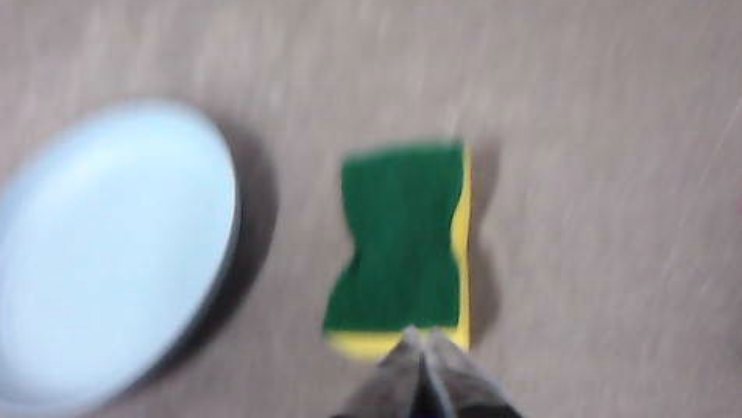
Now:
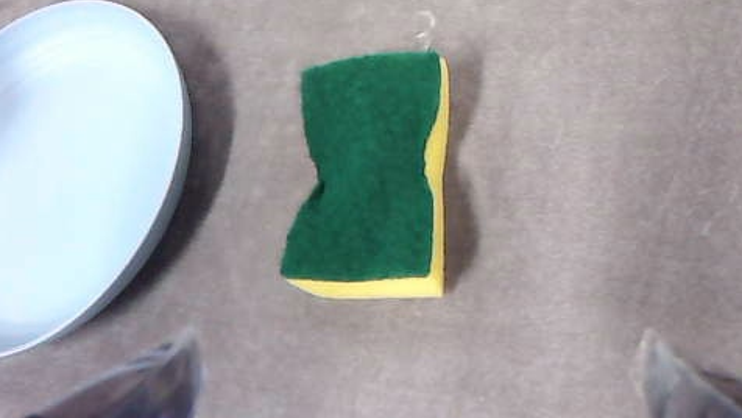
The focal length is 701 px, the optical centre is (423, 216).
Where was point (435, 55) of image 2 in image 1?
[461, 143]
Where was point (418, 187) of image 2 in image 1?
[445, 256]
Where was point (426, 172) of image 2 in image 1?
[452, 243]
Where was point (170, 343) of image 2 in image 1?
[217, 402]
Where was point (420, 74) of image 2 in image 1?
[448, 158]
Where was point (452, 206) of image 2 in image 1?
[476, 272]
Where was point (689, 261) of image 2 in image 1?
[691, 316]
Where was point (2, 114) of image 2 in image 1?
[65, 205]
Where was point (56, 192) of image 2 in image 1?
[113, 272]
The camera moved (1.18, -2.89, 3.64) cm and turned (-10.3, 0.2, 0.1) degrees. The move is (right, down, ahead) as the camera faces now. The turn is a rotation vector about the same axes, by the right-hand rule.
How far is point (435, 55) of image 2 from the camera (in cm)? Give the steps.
Match in image 1: (461, 143)
Lens distortion: small
With the camera's turn undone = (461, 143) rotated by (10.3, -0.2, -0.1) degrees = (460, 12)
Parallax in y = 12 - 55 = -43 px
Pixels from centre = 12 - 216 = -204 px
Depth = (focal length * move down - pixels from centre * move ahead) / parallax = (701 * (-2.89) - (-204) * 3.64) / (-43) = (-2025.89 - (-742.56)) / (-43) = -1283.33 / (-43) = 29.8 cm
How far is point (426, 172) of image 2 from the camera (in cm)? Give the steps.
Match in image 1: (452, 243)
Lens distortion: small
With the camera's turn undone = (452, 243) rotated by (10.3, -0.2, -0.1) degrees = (450, 116)
Parallax in y = 116 - 172 = -56 px
Pixels from centre = 116 - 216 = -100 px
Depth = (focal length * move down - pixels from centre * move ahead) / parallax = (701 * (-2.89) - (-100) * 3.64) / (-56) = (-2025.89 - (-364)) / (-56) = -1661.89 / (-56) = 29.7 cm
